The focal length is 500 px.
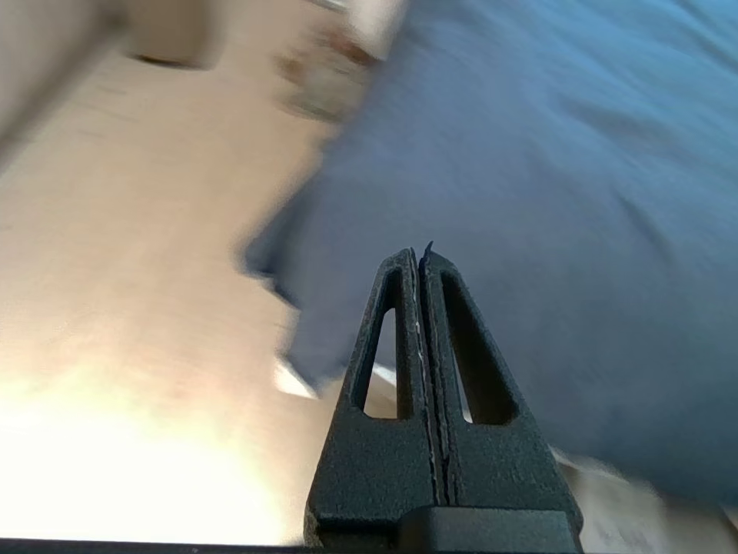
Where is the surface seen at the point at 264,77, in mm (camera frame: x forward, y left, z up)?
(1156, 241, 459)

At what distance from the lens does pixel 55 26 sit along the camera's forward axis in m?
0.978

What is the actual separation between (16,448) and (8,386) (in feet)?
0.339

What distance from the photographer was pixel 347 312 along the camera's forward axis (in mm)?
398

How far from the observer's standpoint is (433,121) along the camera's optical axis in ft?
1.156

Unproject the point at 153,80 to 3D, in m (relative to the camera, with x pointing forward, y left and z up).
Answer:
(1.109, 0.476, 0.434)

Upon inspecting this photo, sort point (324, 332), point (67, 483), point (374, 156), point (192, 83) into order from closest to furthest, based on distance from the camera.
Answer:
point (374, 156), point (324, 332), point (67, 483), point (192, 83)

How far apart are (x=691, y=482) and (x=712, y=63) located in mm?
384

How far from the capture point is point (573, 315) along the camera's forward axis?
1.170ft

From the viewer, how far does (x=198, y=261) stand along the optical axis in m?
0.946

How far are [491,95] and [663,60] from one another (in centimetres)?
17.3

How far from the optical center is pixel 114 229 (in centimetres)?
95.0

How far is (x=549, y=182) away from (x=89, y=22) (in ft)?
3.650

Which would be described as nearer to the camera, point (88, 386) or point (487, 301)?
point (487, 301)

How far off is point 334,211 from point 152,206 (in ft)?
2.423

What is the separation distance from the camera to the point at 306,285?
16.45 inches

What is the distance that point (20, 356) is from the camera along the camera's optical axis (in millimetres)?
832

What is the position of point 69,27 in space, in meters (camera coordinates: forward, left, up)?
(1.012, 0.603, 0.503)

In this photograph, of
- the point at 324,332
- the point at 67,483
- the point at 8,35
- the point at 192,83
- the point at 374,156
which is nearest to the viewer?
the point at 374,156

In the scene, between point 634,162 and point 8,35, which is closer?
point 634,162

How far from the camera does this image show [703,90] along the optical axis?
16.11 inches

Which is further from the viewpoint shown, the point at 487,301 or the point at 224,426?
the point at 224,426

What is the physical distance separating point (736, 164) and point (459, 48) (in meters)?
0.229
